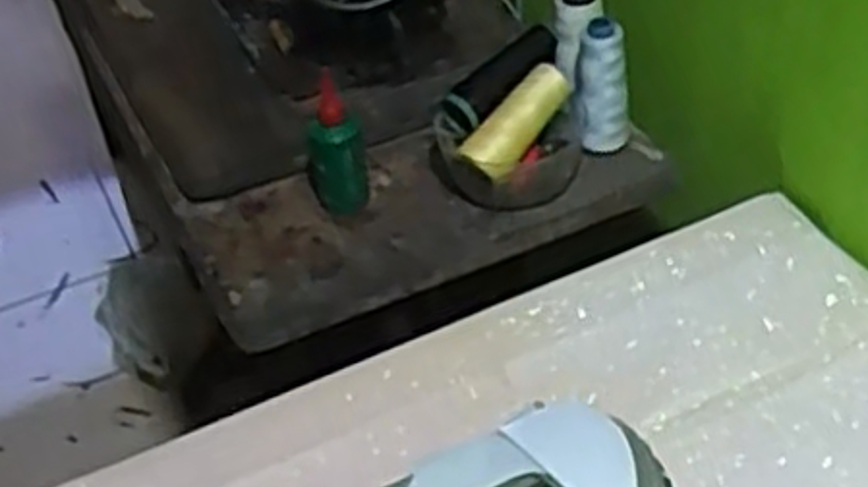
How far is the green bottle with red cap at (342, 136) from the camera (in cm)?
97.0
